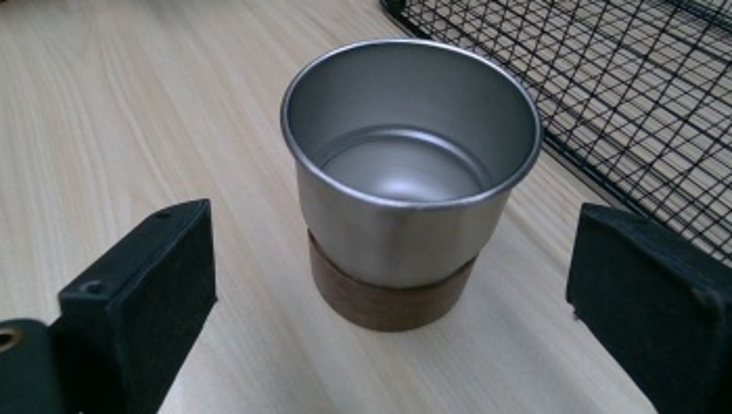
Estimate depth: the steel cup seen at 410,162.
19.2cm.
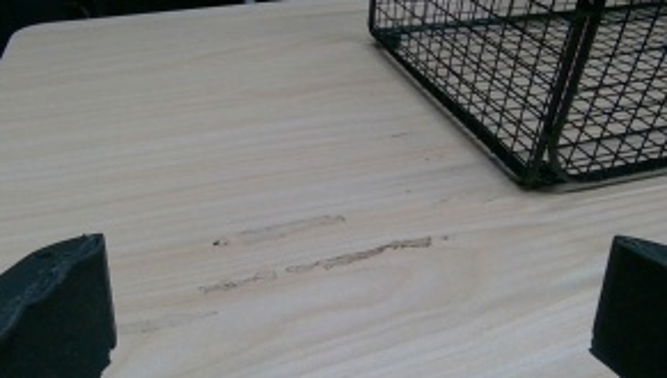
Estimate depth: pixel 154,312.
17.4cm.
